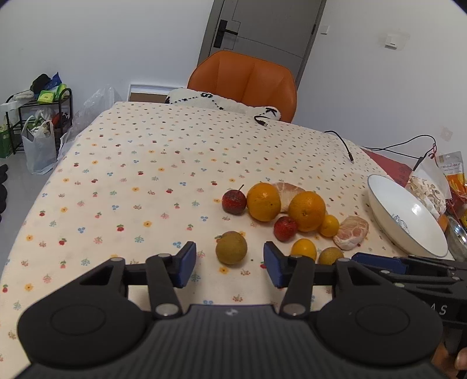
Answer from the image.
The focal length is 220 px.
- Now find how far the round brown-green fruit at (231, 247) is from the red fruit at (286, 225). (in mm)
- 68 mm
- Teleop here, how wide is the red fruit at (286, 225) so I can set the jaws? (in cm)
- 2.5 cm
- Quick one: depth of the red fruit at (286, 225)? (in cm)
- 20.5 cm
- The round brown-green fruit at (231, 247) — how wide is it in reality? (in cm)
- 2.4 cm
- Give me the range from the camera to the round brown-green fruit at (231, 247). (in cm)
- 16.5 cm
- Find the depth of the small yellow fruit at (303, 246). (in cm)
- 18.6 cm
